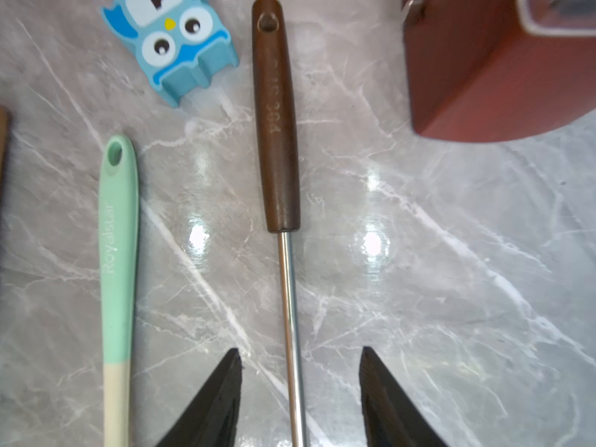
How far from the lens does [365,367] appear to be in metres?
0.094

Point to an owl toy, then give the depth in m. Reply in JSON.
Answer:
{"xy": [172, 51], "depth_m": 0.129}

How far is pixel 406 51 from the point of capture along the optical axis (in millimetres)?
143

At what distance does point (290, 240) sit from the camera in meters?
0.135

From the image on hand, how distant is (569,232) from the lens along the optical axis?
0.454 ft

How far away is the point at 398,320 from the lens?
13.9cm

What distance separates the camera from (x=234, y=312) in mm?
141

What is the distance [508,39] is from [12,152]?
0.248 meters

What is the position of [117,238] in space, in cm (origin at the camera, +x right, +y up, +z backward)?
(-9.4, -0.7, -13.2)

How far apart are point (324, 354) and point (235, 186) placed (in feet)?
0.332

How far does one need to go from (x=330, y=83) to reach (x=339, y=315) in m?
0.125

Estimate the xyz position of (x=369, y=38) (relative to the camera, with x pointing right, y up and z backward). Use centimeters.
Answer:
(4.3, 10.2, -14.6)

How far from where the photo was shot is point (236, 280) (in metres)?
0.142

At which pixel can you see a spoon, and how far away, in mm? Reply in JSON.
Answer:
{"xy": [278, 194], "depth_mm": 126}

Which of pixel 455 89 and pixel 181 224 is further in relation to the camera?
pixel 181 224

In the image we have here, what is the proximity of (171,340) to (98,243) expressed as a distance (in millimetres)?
66

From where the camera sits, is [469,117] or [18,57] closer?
[469,117]

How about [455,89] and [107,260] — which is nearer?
[455,89]

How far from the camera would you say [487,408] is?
13.6 cm
